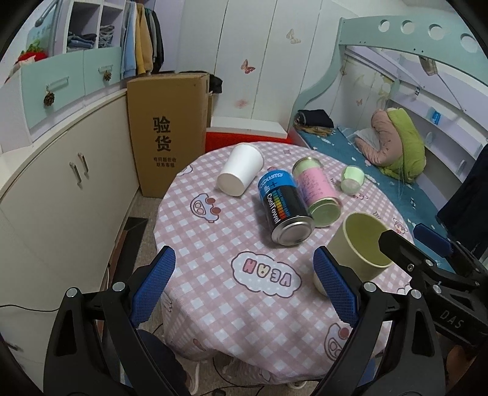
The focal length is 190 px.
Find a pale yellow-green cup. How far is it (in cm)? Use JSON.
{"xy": [346, 249], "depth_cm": 15.8}
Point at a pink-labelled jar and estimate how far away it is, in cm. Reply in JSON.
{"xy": [319, 194], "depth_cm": 27.8}
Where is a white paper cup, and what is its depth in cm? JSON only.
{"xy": [244, 162], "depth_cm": 32.7}
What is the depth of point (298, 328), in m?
0.176
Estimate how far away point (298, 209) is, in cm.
24.0
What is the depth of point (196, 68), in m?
1.276
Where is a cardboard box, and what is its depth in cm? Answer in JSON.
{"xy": [166, 106], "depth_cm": 84.7}
